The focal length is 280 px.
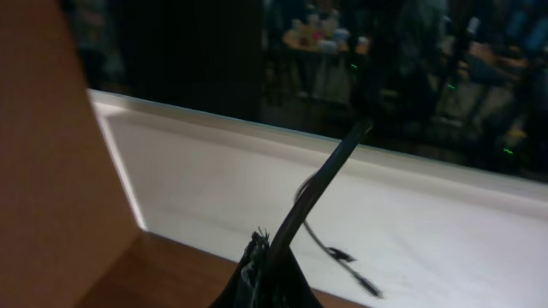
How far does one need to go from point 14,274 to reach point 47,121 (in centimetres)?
27.0

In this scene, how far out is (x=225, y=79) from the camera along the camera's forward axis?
1.782ft

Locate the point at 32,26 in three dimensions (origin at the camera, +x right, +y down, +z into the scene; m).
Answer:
(-0.384, -0.203, 0.436)

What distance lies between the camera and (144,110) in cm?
56.3

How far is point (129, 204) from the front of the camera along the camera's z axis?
0.72m

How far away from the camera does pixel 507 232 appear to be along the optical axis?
42.1cm

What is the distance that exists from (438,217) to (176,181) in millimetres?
519

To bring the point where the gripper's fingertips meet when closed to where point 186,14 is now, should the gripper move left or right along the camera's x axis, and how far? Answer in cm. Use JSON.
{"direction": "left", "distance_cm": 15.9}

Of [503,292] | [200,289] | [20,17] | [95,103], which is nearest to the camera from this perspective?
[20,17]

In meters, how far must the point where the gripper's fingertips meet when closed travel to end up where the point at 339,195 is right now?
0.41

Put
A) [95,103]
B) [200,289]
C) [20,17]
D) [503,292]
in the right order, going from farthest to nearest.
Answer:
1. [200,289]
2. [95,103]
3. [503,292]
4. [20,17]

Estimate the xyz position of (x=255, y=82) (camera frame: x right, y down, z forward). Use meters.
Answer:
(-0.036, -0.138, 0.533)

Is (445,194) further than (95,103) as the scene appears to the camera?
No

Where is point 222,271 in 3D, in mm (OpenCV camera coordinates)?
(-132, 295, 696)

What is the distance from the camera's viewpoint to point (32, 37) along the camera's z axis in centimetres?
44.1

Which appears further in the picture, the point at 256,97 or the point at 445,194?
the point at 256,97

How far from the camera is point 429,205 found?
442 mm

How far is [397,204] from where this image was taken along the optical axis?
1.511 ft

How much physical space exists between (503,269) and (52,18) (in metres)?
0.87

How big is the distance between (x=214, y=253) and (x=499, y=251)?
1.992 feet

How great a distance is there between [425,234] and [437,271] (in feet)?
0.32

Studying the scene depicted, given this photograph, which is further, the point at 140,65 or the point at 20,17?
the point at 140,65

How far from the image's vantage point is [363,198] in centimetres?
47.8

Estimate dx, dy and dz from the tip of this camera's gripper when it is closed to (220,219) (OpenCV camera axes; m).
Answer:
(-0.125, 0.117, 0.550)

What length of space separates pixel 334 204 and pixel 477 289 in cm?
30.6

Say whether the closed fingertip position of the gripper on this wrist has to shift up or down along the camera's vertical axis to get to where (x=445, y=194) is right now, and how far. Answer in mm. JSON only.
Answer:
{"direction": "down", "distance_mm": 28}

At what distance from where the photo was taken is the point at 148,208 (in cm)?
72.3
